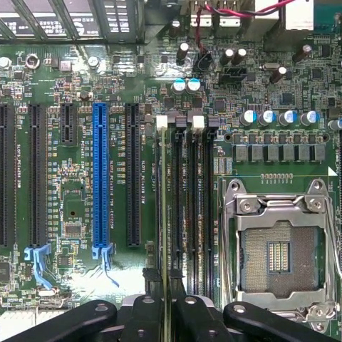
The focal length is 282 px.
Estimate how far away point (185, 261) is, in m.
0.182
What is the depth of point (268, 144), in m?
0.183
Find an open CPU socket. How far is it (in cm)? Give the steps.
Pixel: (278, 249)
Edges: (221, 256), (337, 255)
Apparent size = √((337 - 221)² + (256 - 255)²) = 116 px
Actual size ≈ 7.6 cm
Distance from the camera = focal length × actual size / apparent size = 282 × 7.6 / 116 = 18.5 cm
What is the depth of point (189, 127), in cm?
18.3
